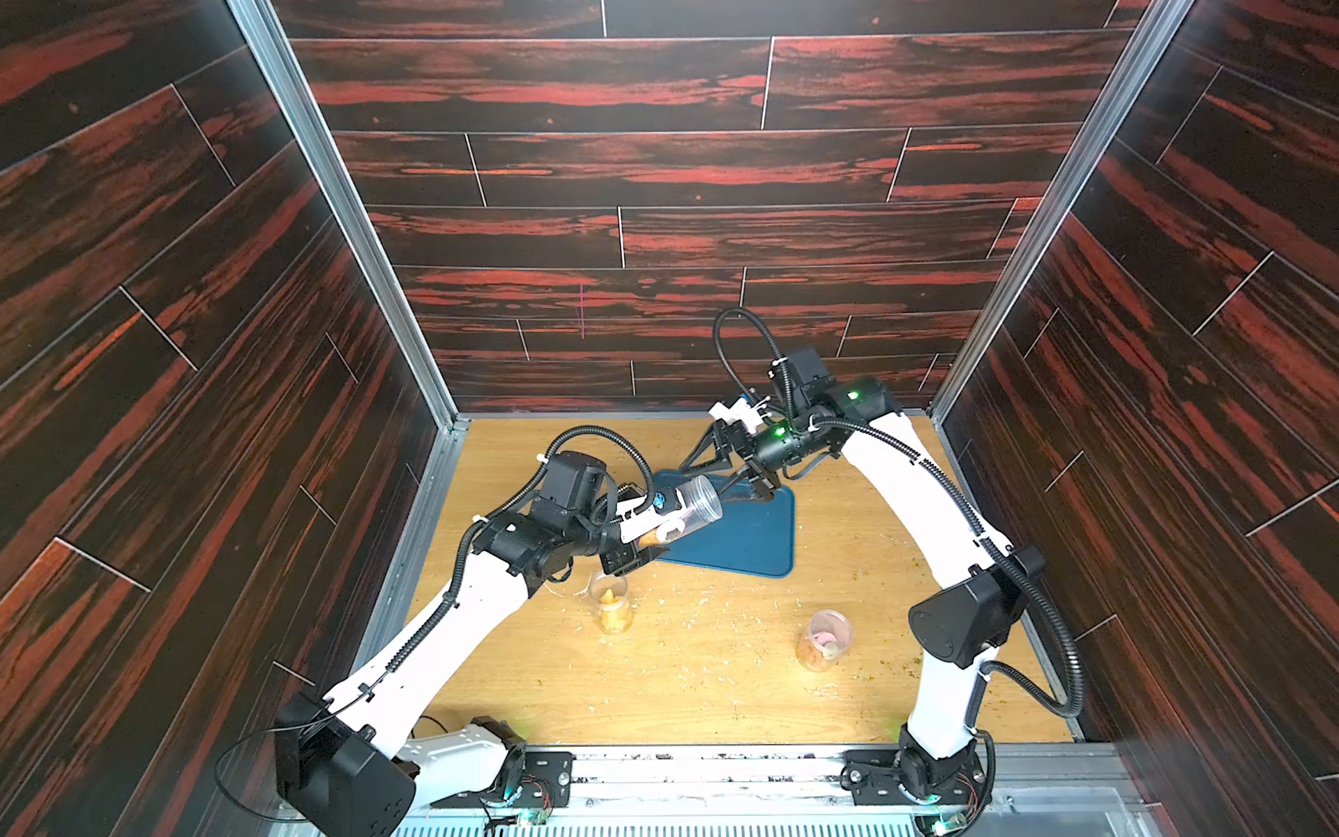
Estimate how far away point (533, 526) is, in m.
0.552
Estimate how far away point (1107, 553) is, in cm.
77.5
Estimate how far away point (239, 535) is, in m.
0.668
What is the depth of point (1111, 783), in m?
0.756
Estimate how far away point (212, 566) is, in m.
0.619
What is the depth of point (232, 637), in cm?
65.2
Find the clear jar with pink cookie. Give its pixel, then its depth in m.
(828, 640), 0.837 m
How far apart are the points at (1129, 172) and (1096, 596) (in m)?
0.633
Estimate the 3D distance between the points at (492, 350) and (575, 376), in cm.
18.5
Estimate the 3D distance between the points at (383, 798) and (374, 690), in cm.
8.6
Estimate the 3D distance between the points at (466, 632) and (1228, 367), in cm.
90.9
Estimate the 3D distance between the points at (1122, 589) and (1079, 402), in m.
0.293
